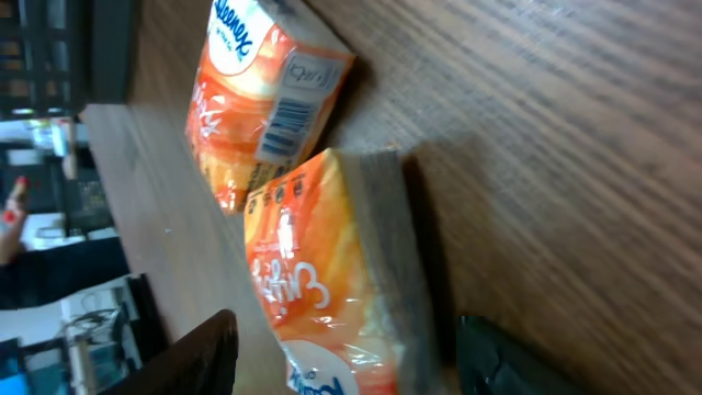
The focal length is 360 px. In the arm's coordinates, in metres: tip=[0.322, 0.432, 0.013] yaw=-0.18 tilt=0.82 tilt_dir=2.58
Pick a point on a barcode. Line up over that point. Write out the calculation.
Barcode: pixel (287, 115)
Spot straight below the gripper: (346, 327)
Gap right in the image ≈ -0.034 m
Gap up in the image ≈ 0.058 m
Image right, in the arm's axes = (cos(yaw), sin(yaw)) = (cos(-0.18), sin(-0.18)) = (0.984, -0.179)
Image up, in the arm's axes = (-sin(yaw), cos(yaw)) = (0.179, 0.984)
Move = gap right · image right + gap up · image up = -0.034 · (0.984, -0.179) + 0.058 · (0.179, 0.984) = (-0.023, 0.063) m
Goal = tip + move = (0.322, 0.432) + (-0.023, 0.063) = (0.299, 0.495) m
Distance to move = √((-0.023)² + 0.063²) = 0.067 m
Already lined up (within 0.02 m)? 0.067 ≥ 0.02, so no
